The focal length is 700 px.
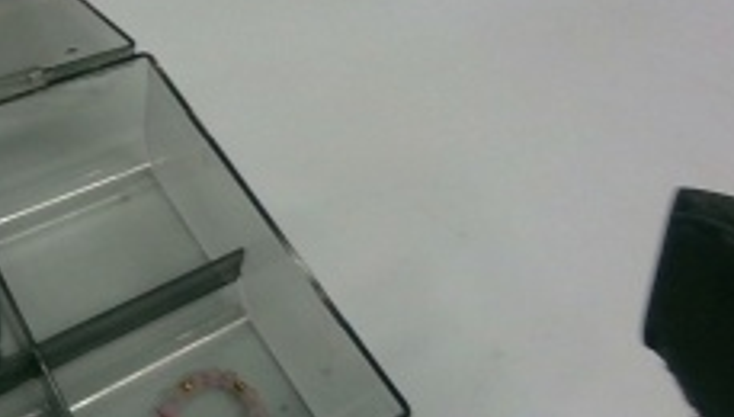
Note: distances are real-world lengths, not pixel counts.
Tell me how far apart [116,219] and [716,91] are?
27.3 cm

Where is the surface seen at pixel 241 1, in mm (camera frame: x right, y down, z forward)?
(-53, -87, 285)

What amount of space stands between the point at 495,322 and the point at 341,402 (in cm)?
7.2

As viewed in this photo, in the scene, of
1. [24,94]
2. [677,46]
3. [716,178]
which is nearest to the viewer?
[24,94]

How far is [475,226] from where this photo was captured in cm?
25.3

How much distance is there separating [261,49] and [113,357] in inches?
5.45

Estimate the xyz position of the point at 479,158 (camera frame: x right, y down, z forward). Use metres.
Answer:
(0.041, -0.019, 0.272)

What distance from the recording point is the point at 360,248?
0.766ft

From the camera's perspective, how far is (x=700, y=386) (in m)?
0.087

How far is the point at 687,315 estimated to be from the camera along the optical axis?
88 millimetres

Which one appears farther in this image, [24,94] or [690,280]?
[24,94]

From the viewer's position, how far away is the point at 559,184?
277 millimetres

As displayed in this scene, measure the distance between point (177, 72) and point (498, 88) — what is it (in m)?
0.132

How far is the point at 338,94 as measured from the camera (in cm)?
27.1

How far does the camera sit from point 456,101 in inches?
11.30

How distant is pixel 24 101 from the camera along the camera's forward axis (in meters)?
0.178

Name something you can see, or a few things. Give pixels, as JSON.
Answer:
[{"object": "clear box", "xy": [107, 203]}]

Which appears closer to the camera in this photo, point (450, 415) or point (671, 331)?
point (671, 331)
